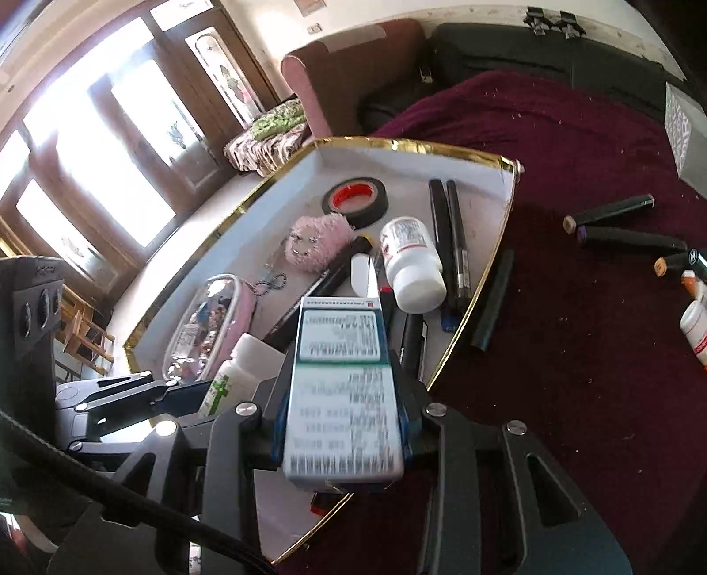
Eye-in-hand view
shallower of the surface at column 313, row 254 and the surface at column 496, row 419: The surface at column 496, row 419
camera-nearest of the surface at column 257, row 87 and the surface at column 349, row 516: The surface at column 349, row 516
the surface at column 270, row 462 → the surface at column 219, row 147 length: 307.5 centimetres
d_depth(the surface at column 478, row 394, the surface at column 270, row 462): 6.9 centimetres
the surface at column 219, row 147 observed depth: 239.0 centimetres
